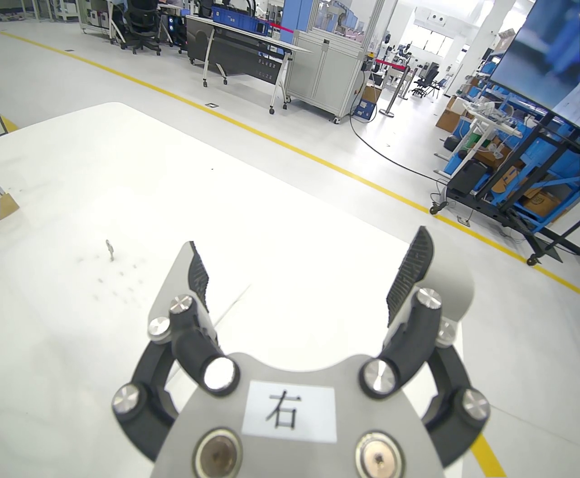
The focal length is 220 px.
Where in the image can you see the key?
(110, 248)

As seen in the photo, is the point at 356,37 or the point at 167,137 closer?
the point at 167,137

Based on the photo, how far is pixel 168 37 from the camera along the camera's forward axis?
12.605ft

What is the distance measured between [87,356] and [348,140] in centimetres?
286.0

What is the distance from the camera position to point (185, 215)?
38.1 centimetres

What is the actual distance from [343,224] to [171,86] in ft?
10.811

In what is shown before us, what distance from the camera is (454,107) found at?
13.427 ft

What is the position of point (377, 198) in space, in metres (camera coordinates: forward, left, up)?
(1.920, -0.740, 0.259)

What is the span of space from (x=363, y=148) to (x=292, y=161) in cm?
106.1

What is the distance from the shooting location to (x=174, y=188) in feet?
1.374

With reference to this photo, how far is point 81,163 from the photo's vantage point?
40.4 centimetres

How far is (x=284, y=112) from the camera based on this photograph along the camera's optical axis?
9.180 feet

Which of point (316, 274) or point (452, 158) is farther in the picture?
point (452, 158)

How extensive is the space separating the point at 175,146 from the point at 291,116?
2589 millimetres

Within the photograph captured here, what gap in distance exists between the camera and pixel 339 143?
2516 millimetres

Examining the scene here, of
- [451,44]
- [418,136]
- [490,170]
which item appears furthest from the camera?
[451,44]

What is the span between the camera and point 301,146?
2.284m

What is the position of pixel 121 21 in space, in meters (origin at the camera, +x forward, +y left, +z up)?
(3.121, 2.886, 3.412)
